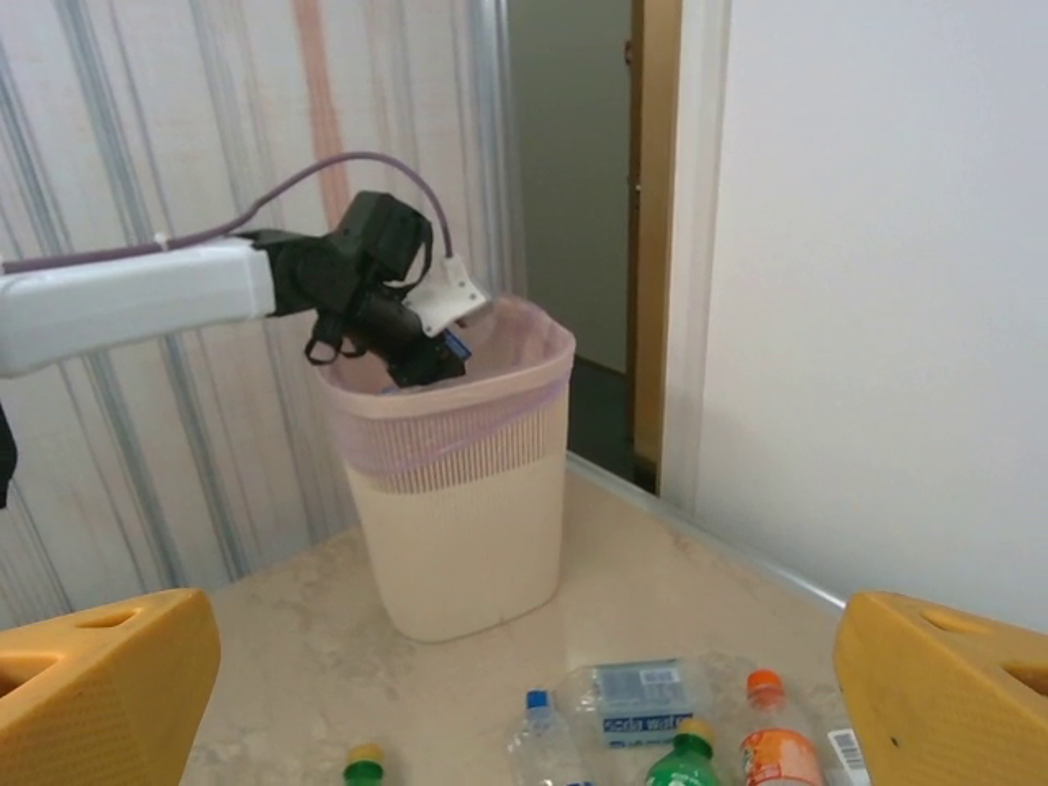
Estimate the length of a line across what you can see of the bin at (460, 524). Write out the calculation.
Physical span ≈ 21.2 cm
Edge pixels: (355, 504), (565, 441)
Span in the image = √((565 - 355)² + (504 - 441)²) = 219 px
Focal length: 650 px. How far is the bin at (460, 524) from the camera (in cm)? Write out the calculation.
Distance from the camera = focal length · physical span / span in the image = 650 · 21.2 / 219 = 62.9 cm
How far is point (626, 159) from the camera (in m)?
2.658
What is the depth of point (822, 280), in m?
0.688
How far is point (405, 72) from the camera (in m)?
0.806
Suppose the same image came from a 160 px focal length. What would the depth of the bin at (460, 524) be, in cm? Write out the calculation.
Distance from the camera = focal length · physical span / span in the image = 160 · 21.2 / 219 = 15.5 cm
